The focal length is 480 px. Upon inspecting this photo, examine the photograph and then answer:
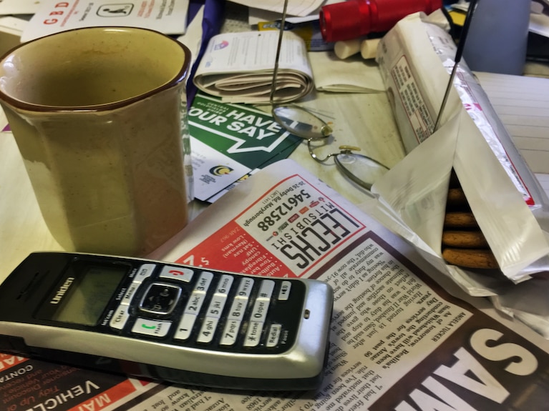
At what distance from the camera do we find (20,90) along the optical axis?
295 millimetres

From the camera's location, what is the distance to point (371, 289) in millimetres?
308

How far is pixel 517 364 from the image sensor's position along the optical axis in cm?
26

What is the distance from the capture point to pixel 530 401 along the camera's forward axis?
247mm

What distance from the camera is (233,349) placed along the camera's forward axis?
0.80 feet

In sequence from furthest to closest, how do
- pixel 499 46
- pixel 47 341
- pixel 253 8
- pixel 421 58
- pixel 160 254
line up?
pixel 253 8 > pixel 499 46 > pixel 421 58 > pixel 160 254 > pixel 47 341

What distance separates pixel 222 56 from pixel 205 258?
11.5 inches

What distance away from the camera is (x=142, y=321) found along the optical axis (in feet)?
0.85

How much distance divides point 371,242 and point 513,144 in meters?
0.15

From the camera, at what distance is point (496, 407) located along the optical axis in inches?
9.6

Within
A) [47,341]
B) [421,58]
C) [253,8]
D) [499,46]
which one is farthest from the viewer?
[253,8]

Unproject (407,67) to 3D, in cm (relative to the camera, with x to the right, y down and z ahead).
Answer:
(13, -13, 47)

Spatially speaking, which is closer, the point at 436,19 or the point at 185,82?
the point at 185,82

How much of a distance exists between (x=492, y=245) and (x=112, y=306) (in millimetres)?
221

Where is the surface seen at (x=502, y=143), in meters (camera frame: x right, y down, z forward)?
(0.17, -0.05, 0.36)

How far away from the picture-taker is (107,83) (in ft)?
1.14

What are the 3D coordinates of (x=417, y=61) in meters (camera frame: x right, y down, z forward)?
(0.14, -0.14, 0.46)

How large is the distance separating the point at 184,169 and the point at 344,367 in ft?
0.52

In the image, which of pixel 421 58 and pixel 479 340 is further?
pixel 421 58

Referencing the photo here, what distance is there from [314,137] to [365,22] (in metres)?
0.19

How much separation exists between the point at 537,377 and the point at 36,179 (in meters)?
0.30

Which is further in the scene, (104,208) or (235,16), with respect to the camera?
(235,16)

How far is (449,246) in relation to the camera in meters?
0.31
